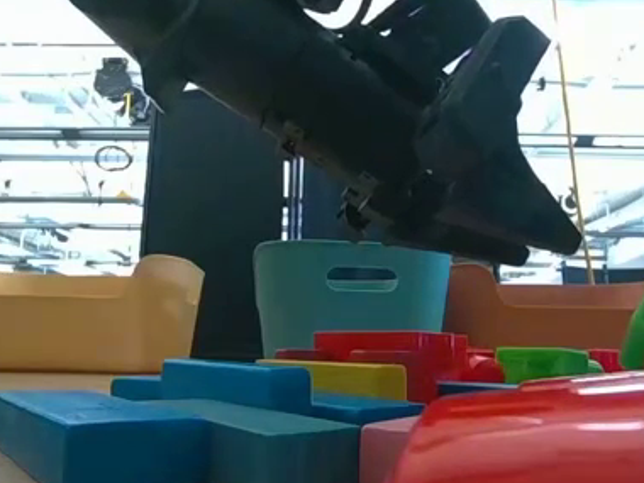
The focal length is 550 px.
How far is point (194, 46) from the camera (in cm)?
25.0
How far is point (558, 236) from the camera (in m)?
0.258
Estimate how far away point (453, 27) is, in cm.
26.3
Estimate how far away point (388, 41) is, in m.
0.255
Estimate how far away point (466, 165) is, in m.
0.193
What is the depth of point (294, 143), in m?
0.268
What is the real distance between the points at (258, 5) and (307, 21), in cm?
2.3
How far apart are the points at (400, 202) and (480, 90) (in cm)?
12.4
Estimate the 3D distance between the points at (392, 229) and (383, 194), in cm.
2.9
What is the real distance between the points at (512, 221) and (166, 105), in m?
0.177
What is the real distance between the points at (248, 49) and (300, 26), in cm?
2.6
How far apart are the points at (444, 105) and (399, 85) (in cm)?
7.9
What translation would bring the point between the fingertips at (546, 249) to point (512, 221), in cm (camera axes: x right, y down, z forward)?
-3.1, -1.0, -3.8
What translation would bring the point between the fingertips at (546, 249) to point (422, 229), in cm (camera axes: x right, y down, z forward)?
-6.0, -1.2, 1.8
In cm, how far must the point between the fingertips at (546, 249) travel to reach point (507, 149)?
6.7
